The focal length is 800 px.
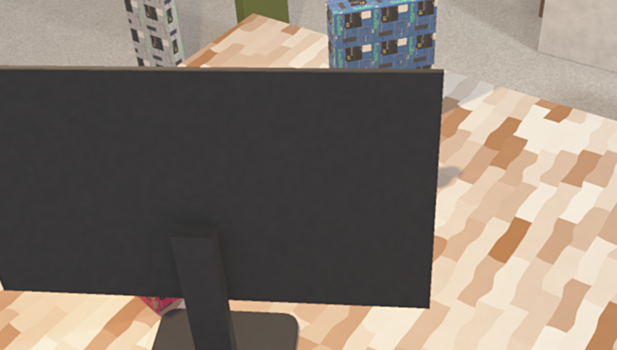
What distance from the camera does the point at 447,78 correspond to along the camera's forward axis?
1772 millimetres

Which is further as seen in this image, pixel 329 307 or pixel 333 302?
pixel 329 307

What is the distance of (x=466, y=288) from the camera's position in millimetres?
1300

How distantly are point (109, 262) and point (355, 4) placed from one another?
67.6 centimetres

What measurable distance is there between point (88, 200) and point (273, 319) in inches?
14.76

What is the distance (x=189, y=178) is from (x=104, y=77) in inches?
6.53

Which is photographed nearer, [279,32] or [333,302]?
[333,302]

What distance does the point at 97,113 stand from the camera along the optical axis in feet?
3.08

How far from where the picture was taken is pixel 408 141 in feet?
3.02

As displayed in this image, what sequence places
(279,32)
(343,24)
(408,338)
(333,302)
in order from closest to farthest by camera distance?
(333,302) < (408,338) < (343,24) < (279,32)

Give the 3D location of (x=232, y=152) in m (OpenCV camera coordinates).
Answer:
(-0.091, -0.026, 0.957)

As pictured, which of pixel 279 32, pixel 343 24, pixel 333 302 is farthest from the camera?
pixel 279 32

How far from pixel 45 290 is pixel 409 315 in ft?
1.80

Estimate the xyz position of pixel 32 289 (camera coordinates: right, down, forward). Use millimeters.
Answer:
(-398, 165, 1159)

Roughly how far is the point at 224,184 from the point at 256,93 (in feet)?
0.48

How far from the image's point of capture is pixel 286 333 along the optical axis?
4.054 feet

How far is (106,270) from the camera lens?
3.660ft

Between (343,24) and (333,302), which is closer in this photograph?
(333,302)

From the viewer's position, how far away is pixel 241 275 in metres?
1.09

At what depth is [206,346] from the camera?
1.16m

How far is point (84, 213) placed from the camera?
1049 mm

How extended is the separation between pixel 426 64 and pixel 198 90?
30.08 inches

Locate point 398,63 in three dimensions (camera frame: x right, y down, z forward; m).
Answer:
(0.173, -0.214, 1.553)
